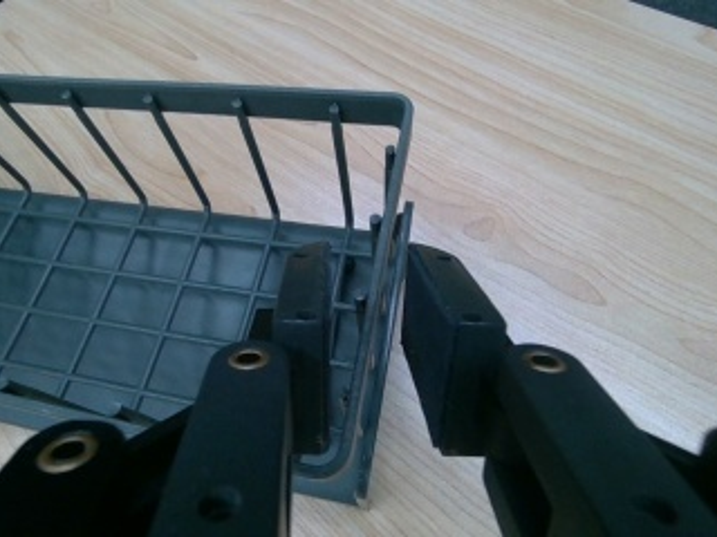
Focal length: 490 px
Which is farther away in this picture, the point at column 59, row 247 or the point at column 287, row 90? The point at column 59, row 247 is more distant.
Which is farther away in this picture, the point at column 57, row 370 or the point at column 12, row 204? The point at column 12, row 204 is more distant.
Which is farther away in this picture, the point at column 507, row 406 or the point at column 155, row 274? The point at column 155, row 274 is more distant.
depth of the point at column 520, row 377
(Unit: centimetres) Roughly 6.9 centimetres from the viewpoint.
